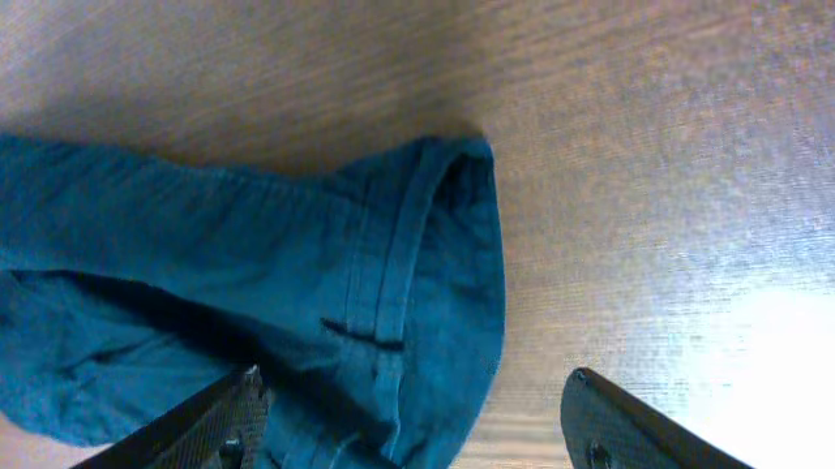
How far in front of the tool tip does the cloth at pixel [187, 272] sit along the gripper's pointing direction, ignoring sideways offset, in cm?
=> 10.4 cm.
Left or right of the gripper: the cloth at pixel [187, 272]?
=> Left.
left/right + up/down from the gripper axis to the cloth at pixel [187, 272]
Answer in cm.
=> Left by 11.0 cm; down by 3.1 cm.
